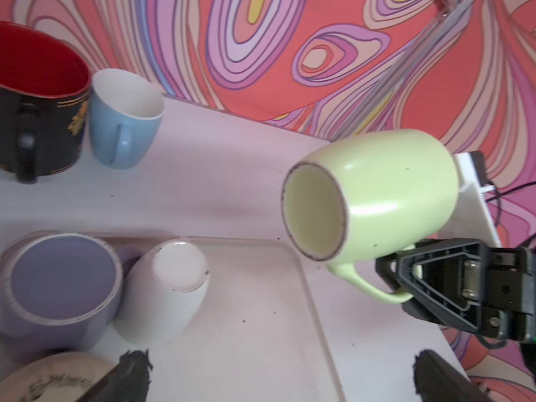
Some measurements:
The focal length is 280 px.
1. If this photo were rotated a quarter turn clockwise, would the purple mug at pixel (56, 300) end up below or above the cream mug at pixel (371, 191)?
above
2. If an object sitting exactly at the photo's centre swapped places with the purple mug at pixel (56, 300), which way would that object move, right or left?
left
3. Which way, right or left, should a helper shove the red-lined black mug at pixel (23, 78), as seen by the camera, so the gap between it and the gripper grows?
left
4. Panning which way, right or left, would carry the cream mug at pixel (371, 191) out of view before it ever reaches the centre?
left
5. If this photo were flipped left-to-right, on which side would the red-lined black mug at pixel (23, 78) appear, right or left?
right
